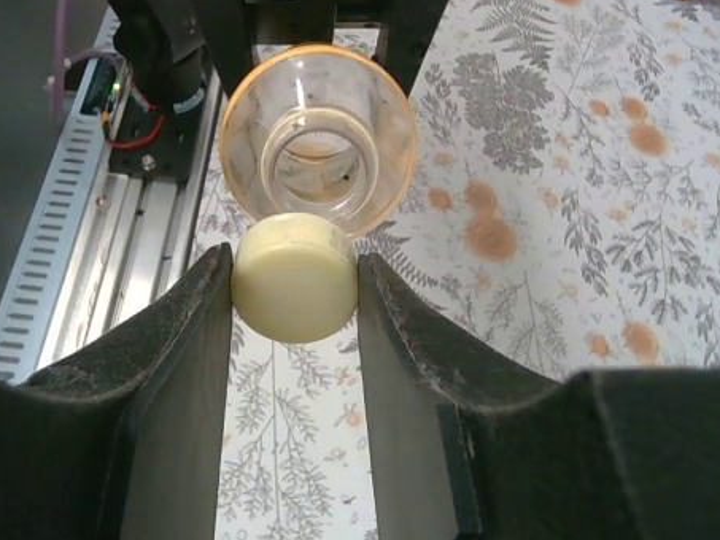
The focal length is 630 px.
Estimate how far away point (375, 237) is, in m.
0.535
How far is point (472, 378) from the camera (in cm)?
7.5
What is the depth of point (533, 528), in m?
0.046
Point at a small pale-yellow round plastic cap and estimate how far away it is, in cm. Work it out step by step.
Pixel: (294, 267)
Edge pixels: (294, 213), (294, 342)
Size in pixels = 342 - 213 = 129 px
True size ≈ 2.9 cm
Distance from the camera = focal length · true size / size in pixels = 630 · 2.9 / 129 = 14.2 cm
